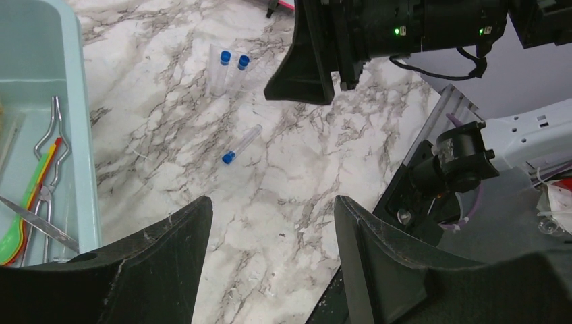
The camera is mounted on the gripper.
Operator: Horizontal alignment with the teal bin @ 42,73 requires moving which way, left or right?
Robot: Left.
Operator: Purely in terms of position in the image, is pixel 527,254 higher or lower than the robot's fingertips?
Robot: Lower.
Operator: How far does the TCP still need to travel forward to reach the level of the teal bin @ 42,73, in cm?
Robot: 20.3 cm.
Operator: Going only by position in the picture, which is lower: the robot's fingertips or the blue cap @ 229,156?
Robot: The robot's fingertips.
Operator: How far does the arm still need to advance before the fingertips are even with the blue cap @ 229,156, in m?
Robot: 0.193 m.
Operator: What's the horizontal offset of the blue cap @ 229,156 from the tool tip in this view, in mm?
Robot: Left 74 mm.
